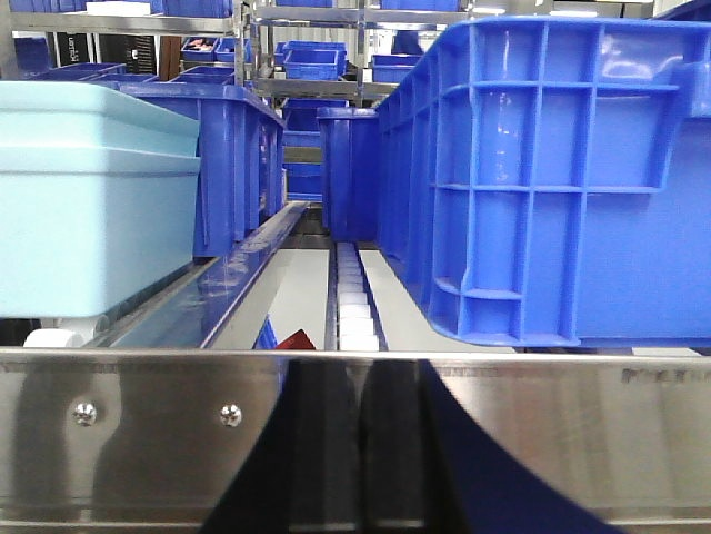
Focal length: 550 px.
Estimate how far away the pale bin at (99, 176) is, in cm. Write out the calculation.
True size ≈ 12.3 cm
Edges: (99, 87), (99, 314)
Size in pixels = 314 − 87 = 227 px
Distance = focal length × true size / size in pixels = 550 × 12.3 / 227 = 29.8 cm
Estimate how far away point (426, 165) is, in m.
0.36
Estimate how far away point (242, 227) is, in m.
0.59
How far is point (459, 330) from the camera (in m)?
0.29
